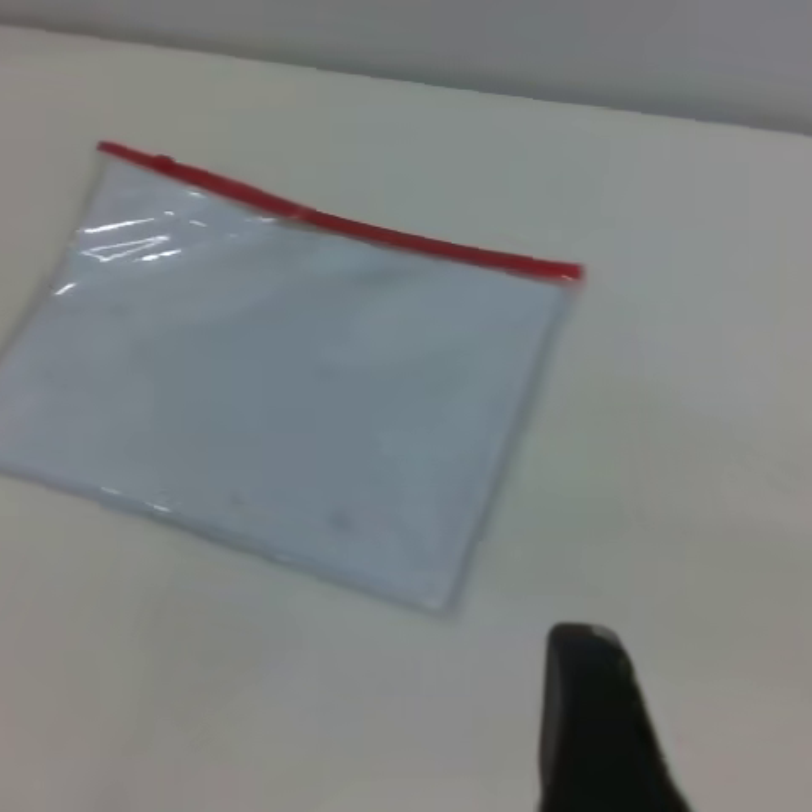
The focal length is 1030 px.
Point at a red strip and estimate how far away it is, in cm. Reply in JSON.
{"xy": [526, 266], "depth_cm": 61.0}
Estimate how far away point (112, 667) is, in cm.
50.5
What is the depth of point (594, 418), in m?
0.550
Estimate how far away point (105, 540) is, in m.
0.543
